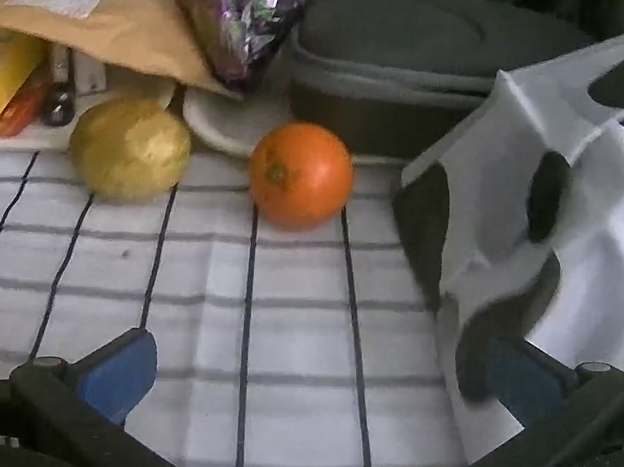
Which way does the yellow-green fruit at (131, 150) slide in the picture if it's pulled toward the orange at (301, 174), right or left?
right
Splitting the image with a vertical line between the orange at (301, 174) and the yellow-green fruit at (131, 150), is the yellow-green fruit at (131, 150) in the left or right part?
left
